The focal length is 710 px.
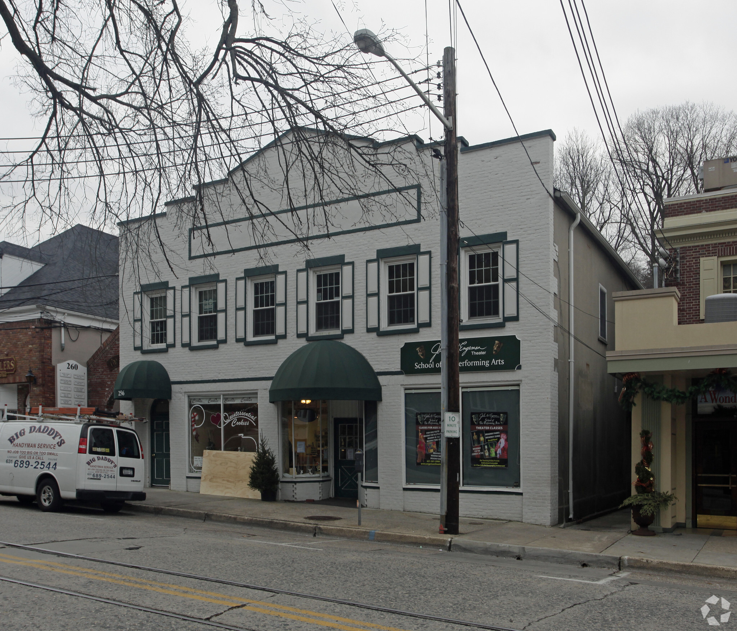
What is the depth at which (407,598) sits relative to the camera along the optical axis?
774 centimetres

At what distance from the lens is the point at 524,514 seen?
48.5 feet

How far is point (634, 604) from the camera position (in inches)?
309

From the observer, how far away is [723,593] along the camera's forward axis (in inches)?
348

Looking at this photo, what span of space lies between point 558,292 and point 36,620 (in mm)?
12117

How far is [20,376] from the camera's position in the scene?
81.1 ft

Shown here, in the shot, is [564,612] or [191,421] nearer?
[564,612]

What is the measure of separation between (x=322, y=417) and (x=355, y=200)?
560cm

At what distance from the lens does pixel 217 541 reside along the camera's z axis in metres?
11.7

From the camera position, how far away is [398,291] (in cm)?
1706

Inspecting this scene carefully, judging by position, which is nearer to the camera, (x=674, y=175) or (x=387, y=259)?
(x=387, y=259)

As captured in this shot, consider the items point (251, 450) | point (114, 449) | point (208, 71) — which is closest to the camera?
point (208, 71)

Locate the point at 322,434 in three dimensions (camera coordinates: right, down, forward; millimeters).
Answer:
(-1183, 3068, 18438)

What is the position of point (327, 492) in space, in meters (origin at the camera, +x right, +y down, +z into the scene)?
(-1.05, 4.52, 18.22)

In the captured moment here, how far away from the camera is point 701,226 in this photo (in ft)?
52.5

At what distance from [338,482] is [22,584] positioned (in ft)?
36.2

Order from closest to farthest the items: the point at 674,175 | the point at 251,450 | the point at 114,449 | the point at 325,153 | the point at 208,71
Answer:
the point at 208,71
the point at 325,153
the point at 114,449
the point at 251,450
the point at 674,175

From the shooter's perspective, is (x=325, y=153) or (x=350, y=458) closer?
(x=325, y=153)

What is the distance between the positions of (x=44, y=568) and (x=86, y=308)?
62.8 ft

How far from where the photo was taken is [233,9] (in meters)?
7.21

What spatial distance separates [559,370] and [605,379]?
4500 millimetres

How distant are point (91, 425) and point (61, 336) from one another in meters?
10.4

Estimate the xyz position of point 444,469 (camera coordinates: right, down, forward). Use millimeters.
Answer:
(1367, 2776, 12898)
